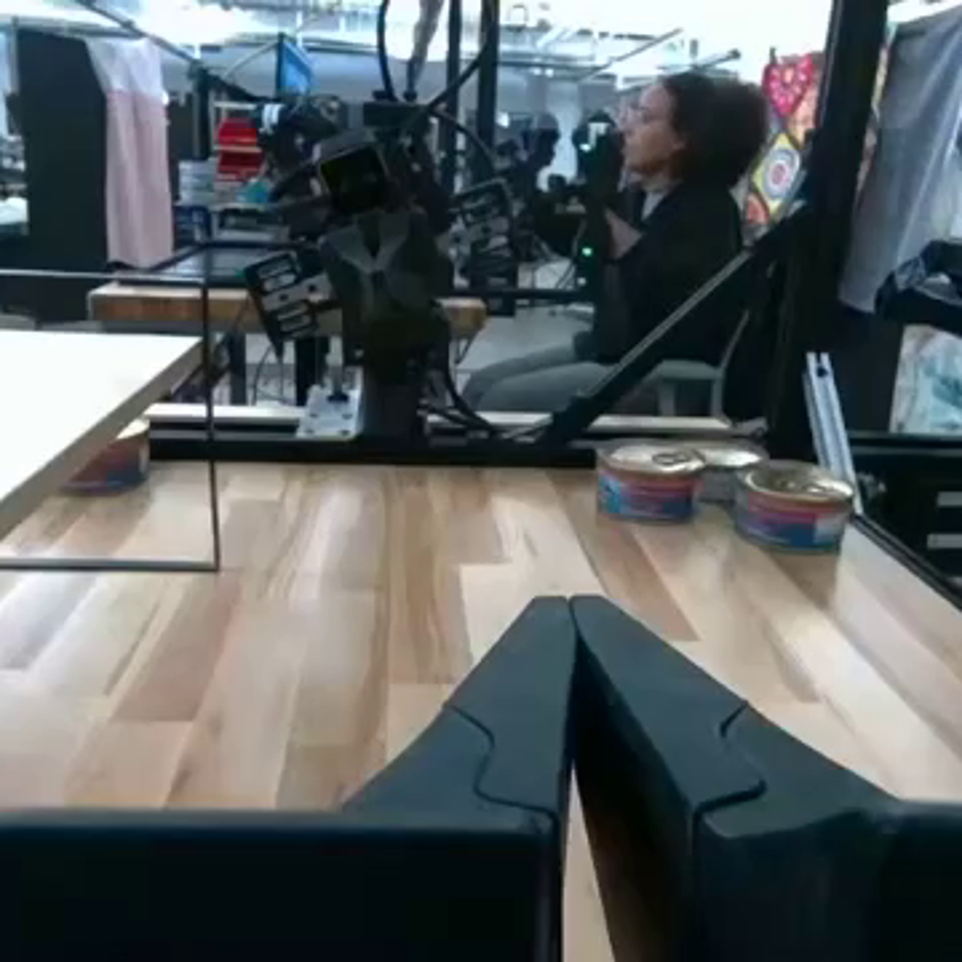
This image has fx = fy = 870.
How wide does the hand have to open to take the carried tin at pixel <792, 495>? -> roughly 8.0 cm
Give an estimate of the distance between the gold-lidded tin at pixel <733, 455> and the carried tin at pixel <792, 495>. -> roughly 12.0 cm
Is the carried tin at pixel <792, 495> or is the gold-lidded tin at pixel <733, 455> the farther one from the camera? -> the gold-lidded tin
